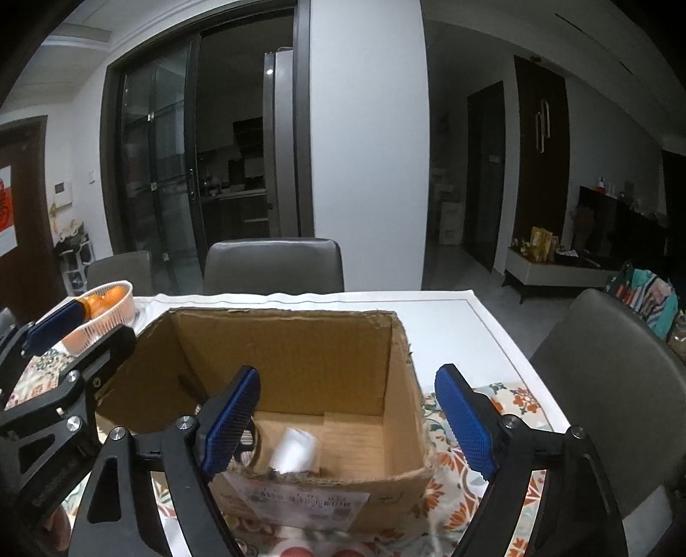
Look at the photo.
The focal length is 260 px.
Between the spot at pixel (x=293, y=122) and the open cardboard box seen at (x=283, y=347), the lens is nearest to the open cardboard box seen at (x=283, y=347).
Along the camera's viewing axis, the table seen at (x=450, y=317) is 48.2 cm out.
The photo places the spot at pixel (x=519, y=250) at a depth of 192.4 cm.
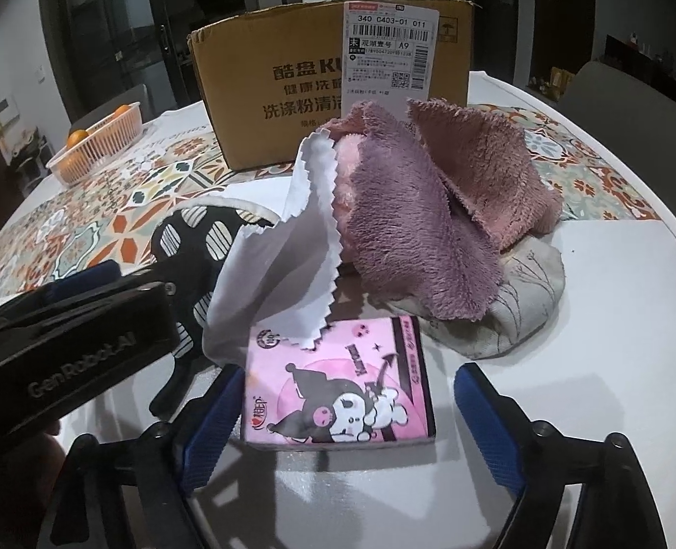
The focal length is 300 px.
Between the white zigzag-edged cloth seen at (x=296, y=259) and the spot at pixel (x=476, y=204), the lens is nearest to the white zigzag-edged cloth seen at (x=296, y=259).
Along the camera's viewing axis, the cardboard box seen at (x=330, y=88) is 21.5 cm out.
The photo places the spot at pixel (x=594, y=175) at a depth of 22.9 cm.
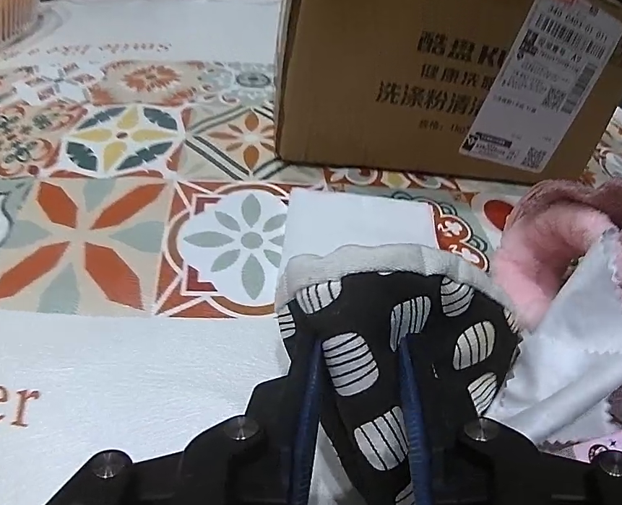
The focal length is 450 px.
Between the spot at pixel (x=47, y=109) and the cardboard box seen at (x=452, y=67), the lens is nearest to the cardboard box seen at (x=452, y=67).
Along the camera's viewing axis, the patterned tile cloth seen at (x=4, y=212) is 20.8 cm out.
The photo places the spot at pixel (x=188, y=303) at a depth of 18.8 cm.
